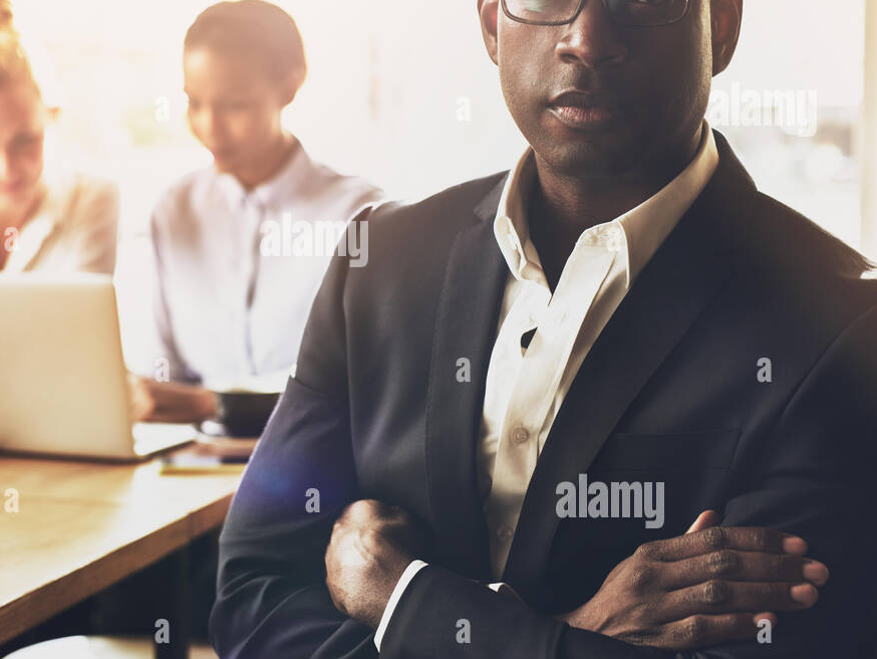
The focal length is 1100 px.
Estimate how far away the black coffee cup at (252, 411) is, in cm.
216.0
